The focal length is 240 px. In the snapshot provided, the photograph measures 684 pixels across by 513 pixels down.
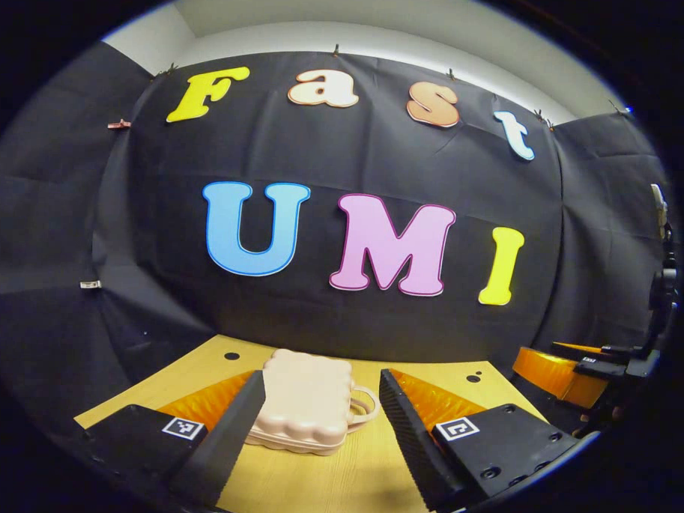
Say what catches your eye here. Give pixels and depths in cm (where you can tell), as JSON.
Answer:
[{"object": "wooden table", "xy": [324, 484]}, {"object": "small pink suitcase", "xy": [308, 401], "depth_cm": 37.1}]

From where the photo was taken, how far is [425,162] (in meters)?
0.680

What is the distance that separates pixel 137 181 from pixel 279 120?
1.838 feet

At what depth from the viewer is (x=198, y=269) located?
668mm

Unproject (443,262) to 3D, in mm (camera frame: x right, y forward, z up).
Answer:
(314, 691, -18)

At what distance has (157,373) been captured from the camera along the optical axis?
16.71 inches

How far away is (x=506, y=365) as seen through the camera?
751mm

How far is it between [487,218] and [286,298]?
71.8 cm

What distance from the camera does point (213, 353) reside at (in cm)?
62.9

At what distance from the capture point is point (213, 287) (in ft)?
2.253

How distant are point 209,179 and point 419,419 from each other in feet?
2.595

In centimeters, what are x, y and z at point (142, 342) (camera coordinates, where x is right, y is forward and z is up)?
(-73.1, 60.3, -35.7)

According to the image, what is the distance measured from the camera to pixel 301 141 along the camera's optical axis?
654mm

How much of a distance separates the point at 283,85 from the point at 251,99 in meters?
0.134

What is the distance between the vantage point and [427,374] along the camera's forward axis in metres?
0.693

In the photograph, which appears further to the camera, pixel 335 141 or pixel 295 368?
pixel 335 141

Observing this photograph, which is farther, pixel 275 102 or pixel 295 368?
pixel 275 102
